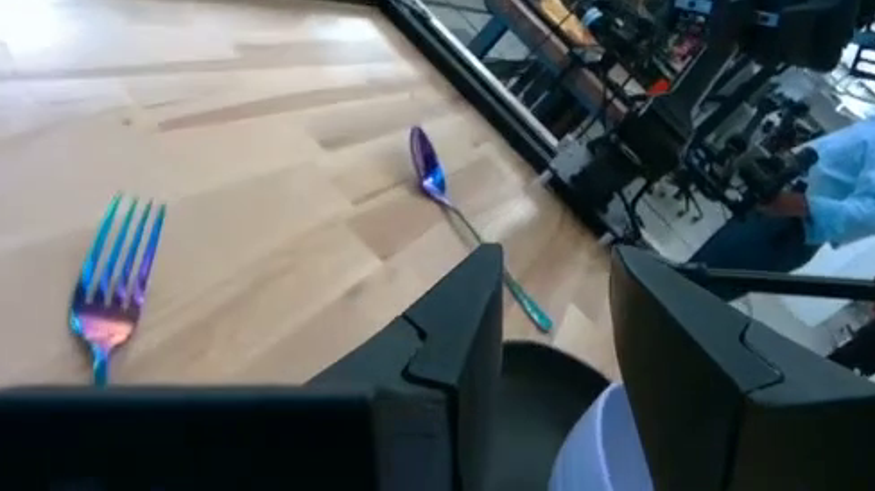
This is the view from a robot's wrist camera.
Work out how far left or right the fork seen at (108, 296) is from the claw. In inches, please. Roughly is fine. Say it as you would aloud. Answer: Seven inches to the left.
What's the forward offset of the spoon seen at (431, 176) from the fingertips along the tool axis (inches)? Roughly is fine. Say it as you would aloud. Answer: Fifteen inches.
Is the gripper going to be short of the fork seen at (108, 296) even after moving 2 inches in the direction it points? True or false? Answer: True.
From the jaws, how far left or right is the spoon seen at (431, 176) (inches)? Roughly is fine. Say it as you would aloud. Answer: Three inches to the left.
